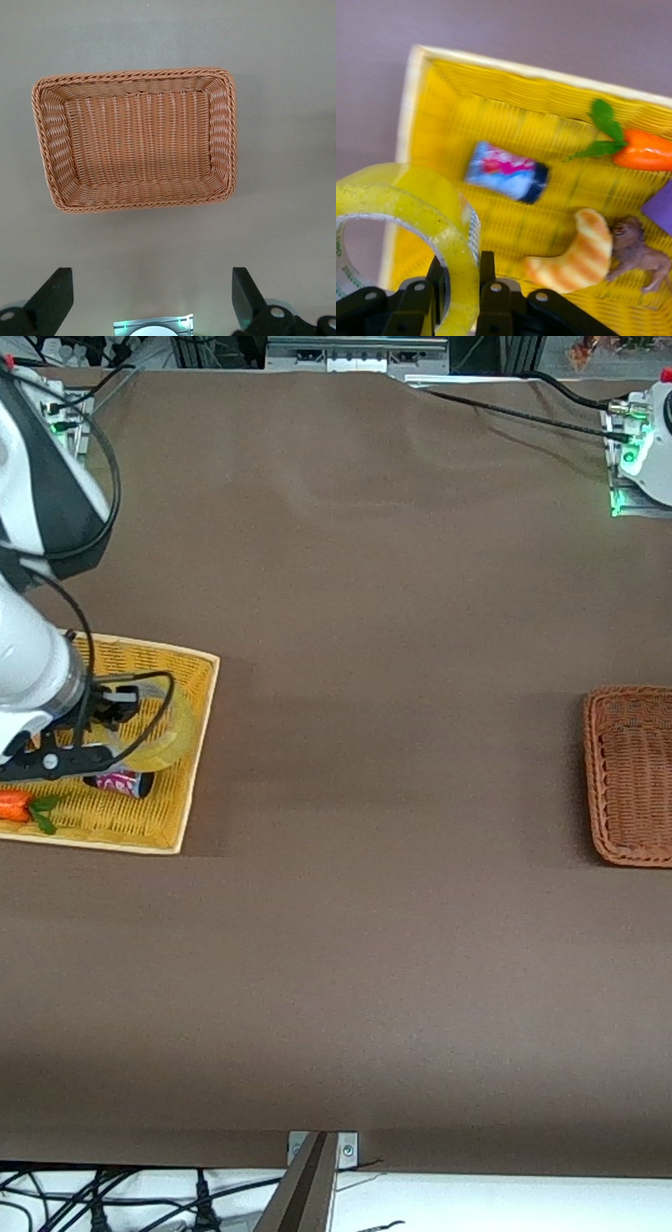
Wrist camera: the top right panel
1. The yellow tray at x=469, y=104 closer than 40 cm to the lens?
Yes.
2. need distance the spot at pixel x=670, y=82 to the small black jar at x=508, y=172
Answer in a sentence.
The small black jar at x=508, y=172 lies at a distance from the spot at pixel x=670, y=82 of about 20.3 cm.
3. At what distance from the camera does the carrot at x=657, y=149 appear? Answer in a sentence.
The carrot at x=657, y=149 lies at roughly 28.6 cm from the camera.
